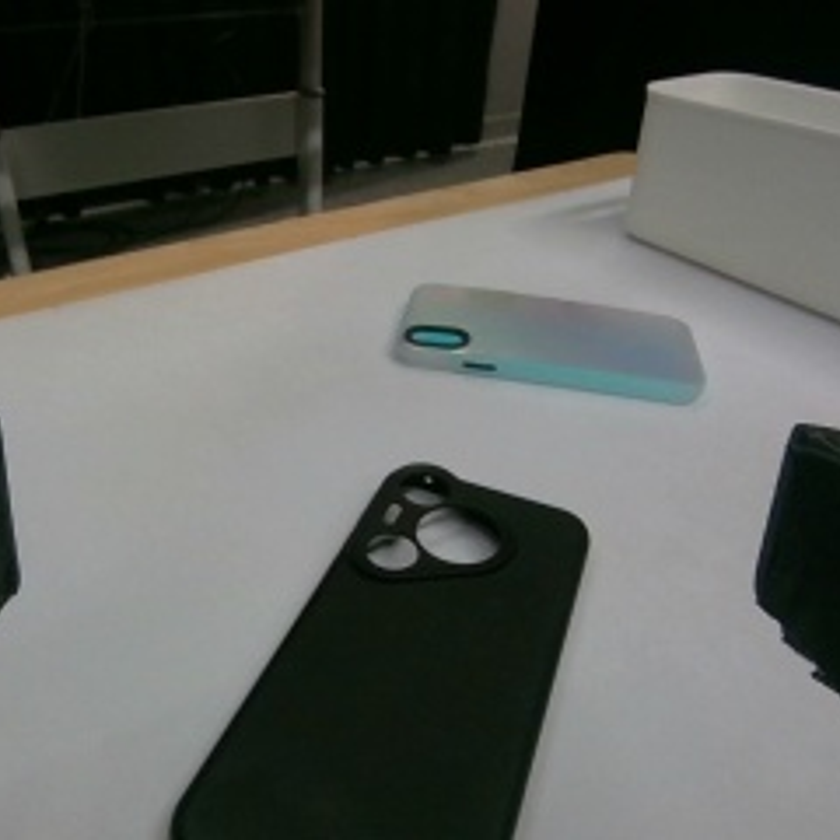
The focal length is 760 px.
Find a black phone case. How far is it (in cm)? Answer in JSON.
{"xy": [379, 740], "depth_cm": 20.2}
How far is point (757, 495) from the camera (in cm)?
30.1
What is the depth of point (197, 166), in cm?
183.5
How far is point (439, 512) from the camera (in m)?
0.28
